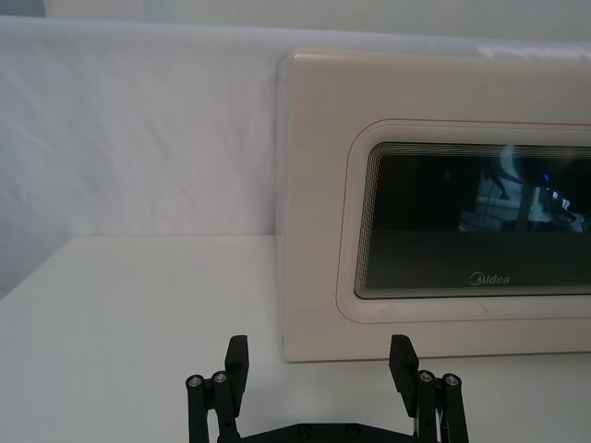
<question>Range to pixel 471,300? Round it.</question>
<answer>about 12 in</answer>
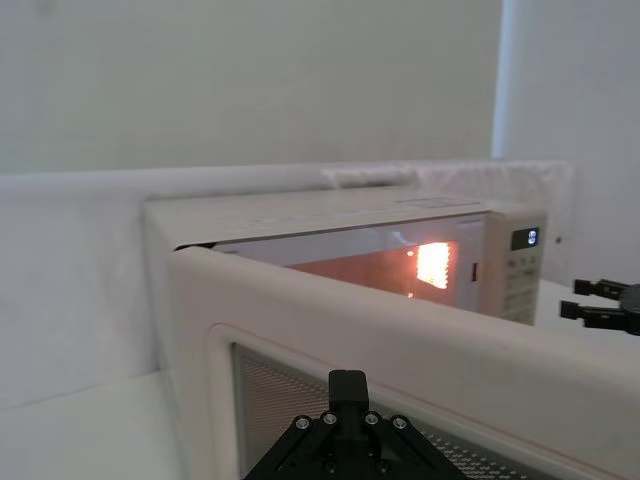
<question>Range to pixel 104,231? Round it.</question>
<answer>about 20 in</answer>
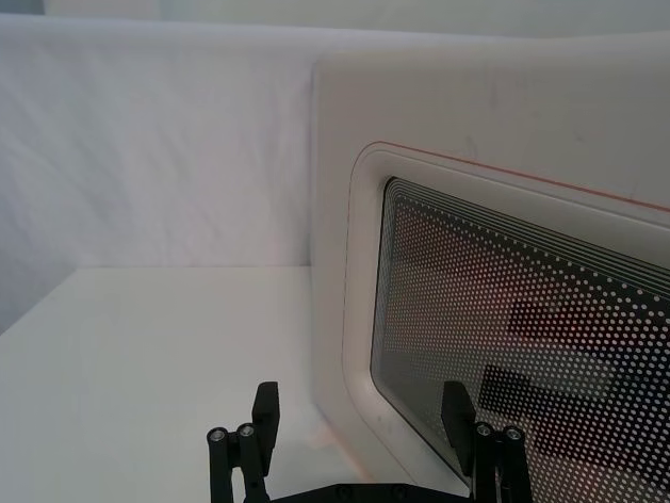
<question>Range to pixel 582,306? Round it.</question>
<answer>about 5 in</answer>
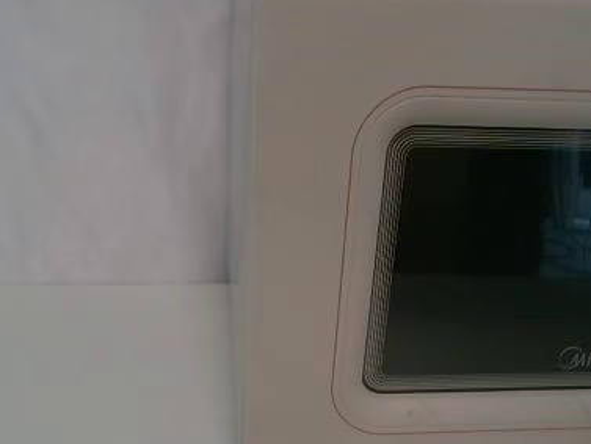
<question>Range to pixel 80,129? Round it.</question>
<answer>about 20 in</answer>
